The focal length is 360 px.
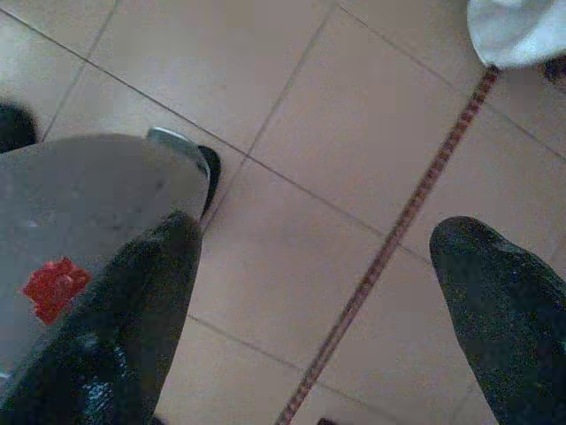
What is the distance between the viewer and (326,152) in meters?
0.620

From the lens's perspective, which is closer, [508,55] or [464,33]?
[508,55]

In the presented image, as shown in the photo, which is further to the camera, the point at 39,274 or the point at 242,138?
the point at 242,138

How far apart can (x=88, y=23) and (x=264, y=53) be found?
10.77 inches

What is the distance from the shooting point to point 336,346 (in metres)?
0.676

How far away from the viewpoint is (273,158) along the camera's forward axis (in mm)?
614

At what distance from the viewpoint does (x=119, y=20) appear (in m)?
0.551

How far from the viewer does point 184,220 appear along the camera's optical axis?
9.4 centimetres

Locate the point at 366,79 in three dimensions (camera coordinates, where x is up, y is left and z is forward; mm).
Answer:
(218, -143, 603)

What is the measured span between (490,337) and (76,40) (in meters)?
0.660

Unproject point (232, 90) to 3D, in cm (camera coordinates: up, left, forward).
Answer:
(19.2, 8.2, 58.5)

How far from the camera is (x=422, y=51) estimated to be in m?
0.602

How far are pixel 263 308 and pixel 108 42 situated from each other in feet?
1.677

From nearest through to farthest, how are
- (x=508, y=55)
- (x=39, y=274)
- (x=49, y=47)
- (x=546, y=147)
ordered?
(x=39, y=274) → (x=508, y=55) → (x=49, y=47) → (x=546, y=147)

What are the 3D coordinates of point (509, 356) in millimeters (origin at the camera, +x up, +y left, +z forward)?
(-28, -43, 67)

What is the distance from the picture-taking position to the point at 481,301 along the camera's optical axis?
0.249 ft

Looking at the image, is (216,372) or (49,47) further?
(216,372)

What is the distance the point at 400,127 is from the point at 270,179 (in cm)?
24.4

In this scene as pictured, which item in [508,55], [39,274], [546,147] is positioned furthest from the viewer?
[546,147]

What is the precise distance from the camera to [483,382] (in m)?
0.076

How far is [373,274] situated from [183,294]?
61.8 centimetres

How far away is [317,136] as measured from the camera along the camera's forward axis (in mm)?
613

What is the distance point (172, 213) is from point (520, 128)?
727 millimetres
